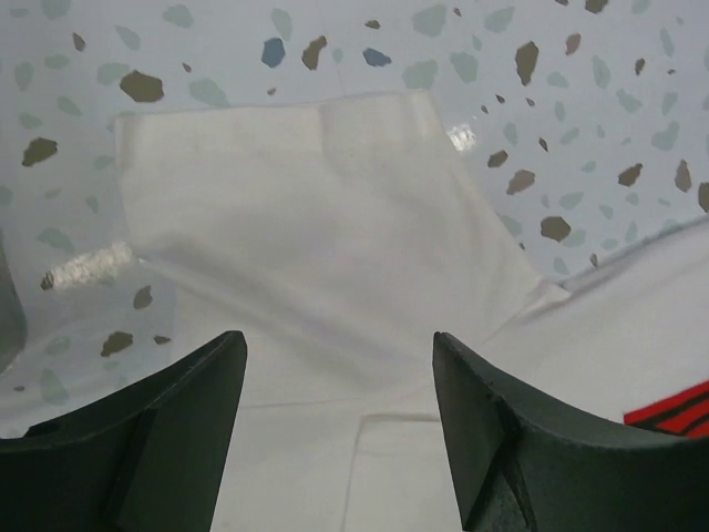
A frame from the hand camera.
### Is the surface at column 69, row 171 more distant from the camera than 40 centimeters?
No.

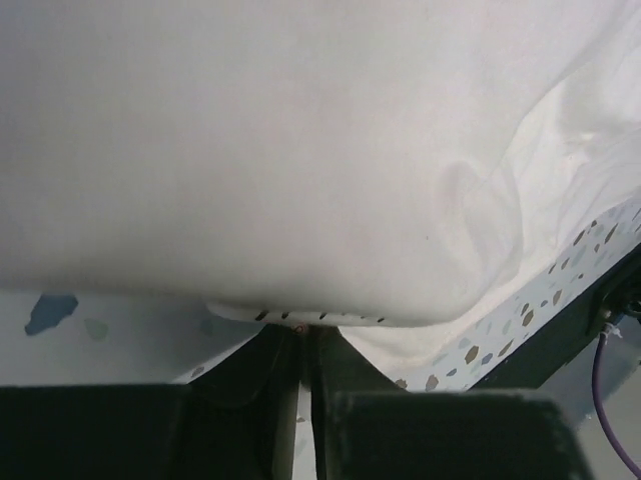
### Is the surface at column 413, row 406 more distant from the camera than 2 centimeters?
Yes.

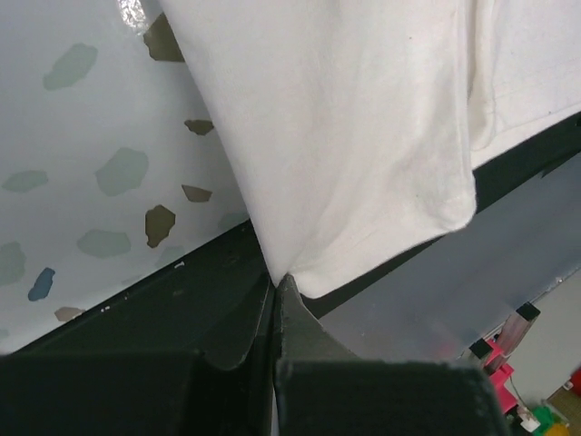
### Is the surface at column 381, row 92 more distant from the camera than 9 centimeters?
Yes.

